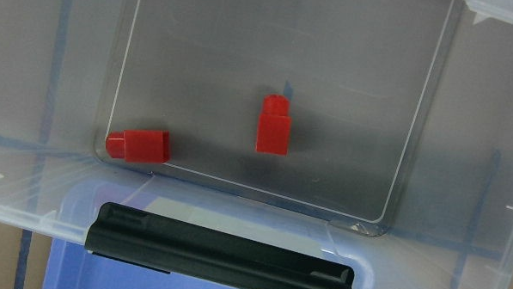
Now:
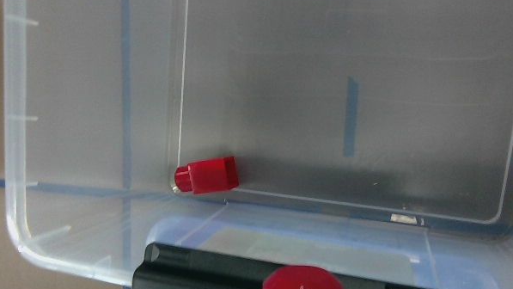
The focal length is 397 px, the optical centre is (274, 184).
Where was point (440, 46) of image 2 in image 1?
[362, 74]
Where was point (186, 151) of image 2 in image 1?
[118, 119]
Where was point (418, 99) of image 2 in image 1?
[338, 114]
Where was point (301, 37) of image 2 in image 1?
[250, 37]
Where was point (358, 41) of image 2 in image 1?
[299, 54]
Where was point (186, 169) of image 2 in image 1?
[120, 135]
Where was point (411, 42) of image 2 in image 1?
[340, 66]
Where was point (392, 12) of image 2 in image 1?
[330, 37]
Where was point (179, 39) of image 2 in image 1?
[129, 6]
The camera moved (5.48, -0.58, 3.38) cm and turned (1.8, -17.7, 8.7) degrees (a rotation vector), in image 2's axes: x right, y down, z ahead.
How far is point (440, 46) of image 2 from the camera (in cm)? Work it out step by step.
In image 1: (362, 74)
Lens distortion: small
With the camera's turn undone = (362, 74) rotated by (-1.8, 17.7, -8.7) degrees = (483, 52)
Parallax in x = 483 - 440 = 43 px
Pixels from centre = 483 - 274 = 209 px
Depth = (focal length × move right - pixels from centre × move ahead) / parallax = (397 × 5.48 - 209 × 3.38) / 43 = (2175.56 - 706.42) / 43 = 1469.14 / 43 = 34.2 cm
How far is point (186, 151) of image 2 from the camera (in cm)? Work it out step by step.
In image 1: (118, 119)
Lens distortion: small
With the camera's turn undone = (118, 119) rotated by (-1.8, 17.7, -8.7) degrees = (242, 149)
Parallax in x = 242 - 186 = 56 px
Pixels from centre = 242 - 274 = -32 px
Depth = (focal length × move right - pixels from centre × move ahead) / parallax = (397 × 5.48 - (-32) × 3.38) / 56 = (2175.56 - (-108.16)) / 56 = 2283.72 / 56 = 40.8 cm
